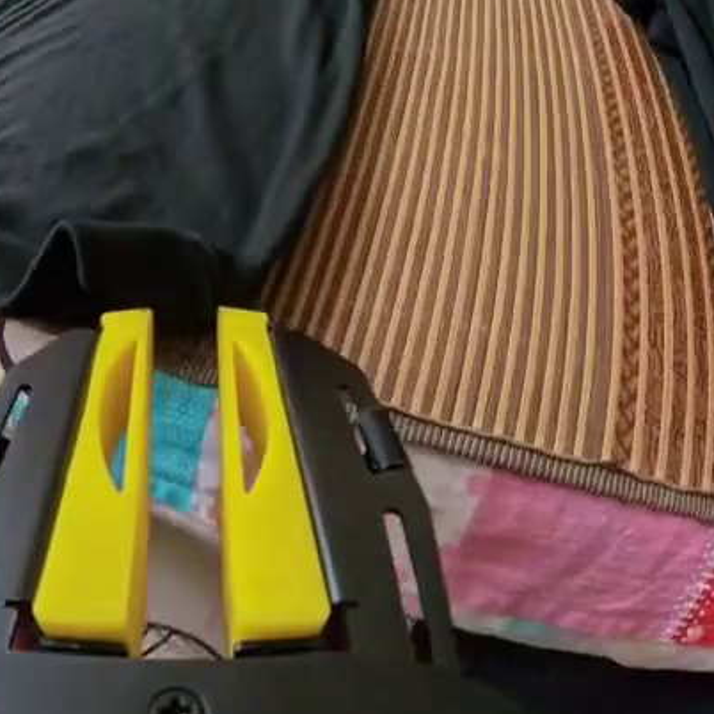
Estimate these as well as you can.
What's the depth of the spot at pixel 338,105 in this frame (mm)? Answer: 223
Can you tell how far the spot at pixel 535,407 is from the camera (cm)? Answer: 17.8
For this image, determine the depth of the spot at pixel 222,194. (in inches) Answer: 8.0
